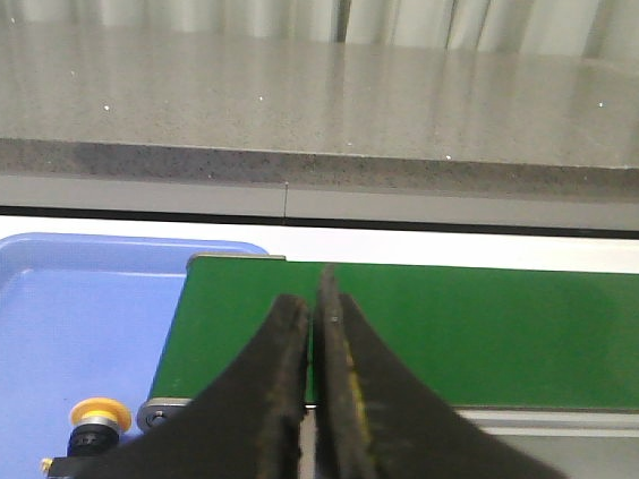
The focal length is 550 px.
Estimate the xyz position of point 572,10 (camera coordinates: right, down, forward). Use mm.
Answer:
(508, -459, 1098)

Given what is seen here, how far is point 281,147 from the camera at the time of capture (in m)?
0.606

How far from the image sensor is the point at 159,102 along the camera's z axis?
713 mm

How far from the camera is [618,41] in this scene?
1148mm

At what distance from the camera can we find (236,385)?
0.081 m

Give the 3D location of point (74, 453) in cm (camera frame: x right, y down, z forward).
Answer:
(-14.7, 12.7, 34.4)

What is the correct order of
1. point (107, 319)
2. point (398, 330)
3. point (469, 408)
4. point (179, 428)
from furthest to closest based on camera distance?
point (107, 319) → point (398, 330) → point (469, 408) → point (179, 428)

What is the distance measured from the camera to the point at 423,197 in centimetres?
63.1

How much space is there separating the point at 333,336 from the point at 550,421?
11.72 inches

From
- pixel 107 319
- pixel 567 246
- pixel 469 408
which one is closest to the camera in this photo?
pixel 469 408

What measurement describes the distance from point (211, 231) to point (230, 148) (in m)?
0.097

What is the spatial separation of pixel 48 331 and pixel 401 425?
0.462 m

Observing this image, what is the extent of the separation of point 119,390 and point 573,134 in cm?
60.3

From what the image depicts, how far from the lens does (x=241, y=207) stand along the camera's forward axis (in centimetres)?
63.7

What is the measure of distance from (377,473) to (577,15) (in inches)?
49.36

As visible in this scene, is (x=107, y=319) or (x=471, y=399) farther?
(x=107, y=319)

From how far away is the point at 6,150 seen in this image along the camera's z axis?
22.98 inches

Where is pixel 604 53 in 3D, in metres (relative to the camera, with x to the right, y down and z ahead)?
(0.602, -0.393, 1.162)

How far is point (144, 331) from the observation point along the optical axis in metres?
0.473

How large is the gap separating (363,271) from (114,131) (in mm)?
338

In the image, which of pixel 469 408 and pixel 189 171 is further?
pixel 189 171

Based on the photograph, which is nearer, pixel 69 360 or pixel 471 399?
pixel 471 399

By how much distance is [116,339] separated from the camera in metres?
0.463
